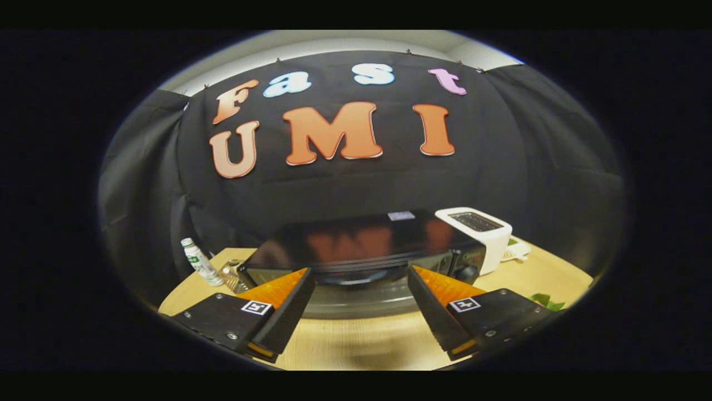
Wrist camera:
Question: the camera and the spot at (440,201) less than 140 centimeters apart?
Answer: Yes

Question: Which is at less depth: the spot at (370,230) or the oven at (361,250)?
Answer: The oven at (361,250)

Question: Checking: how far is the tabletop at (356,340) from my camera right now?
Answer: 24.4 centimeters

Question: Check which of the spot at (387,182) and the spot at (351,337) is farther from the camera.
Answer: The spot at (387,182)

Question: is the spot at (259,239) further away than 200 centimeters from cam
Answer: No

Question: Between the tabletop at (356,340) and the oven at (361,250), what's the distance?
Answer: 20.3 centimeters

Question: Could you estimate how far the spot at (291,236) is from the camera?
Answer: 35.2 centimeters

